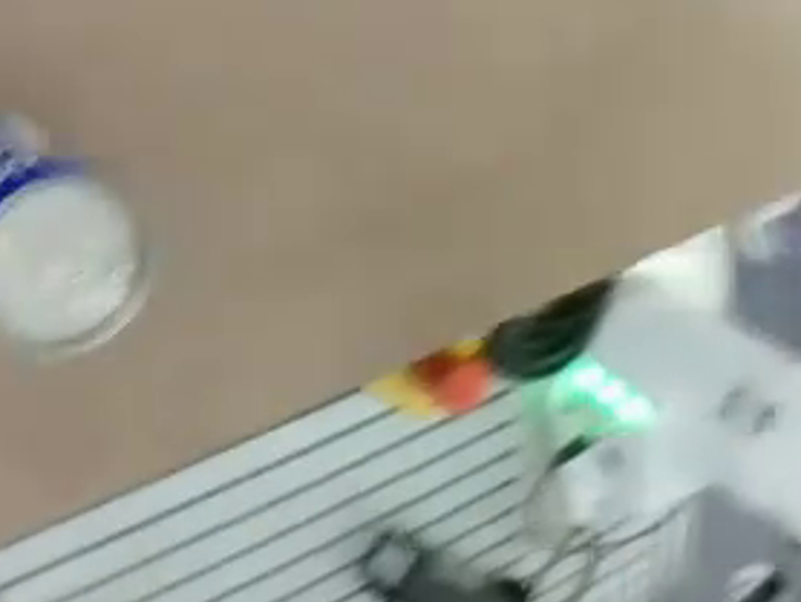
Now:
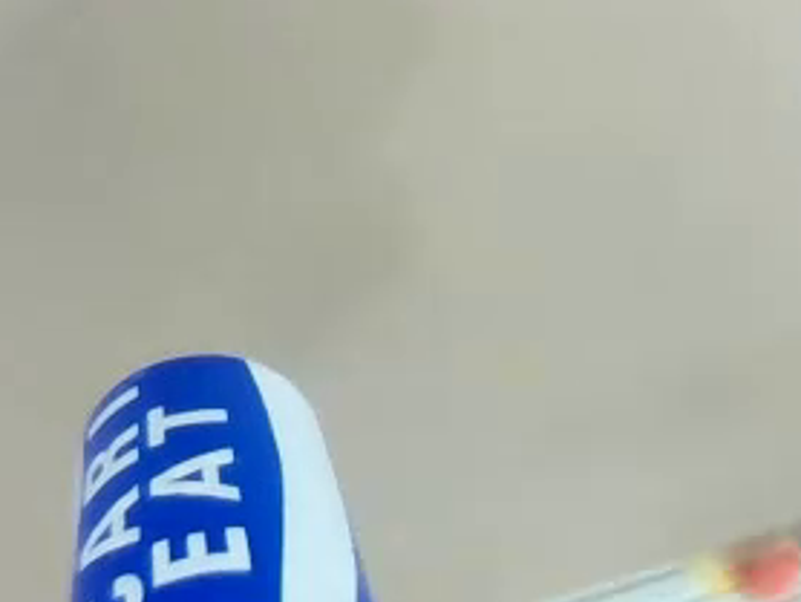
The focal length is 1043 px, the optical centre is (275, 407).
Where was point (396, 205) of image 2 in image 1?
[122, 111]
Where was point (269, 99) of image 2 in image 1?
[23, 41]
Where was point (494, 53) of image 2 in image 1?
out of view
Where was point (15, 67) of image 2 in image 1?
out of view
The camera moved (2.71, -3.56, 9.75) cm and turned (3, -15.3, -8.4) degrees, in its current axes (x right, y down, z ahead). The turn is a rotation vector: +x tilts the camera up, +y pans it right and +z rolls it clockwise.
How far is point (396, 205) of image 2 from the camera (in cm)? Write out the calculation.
Same point in image 1: (122, 111)
Lens distortion: too large to triangulate
Estimated depth ≈ 30.7 cm
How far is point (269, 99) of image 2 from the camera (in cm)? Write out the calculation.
Same point in image 1: (23, 41)
Lens distortion: too large to triangulate
Estimated depth ≈ 28.3 cm
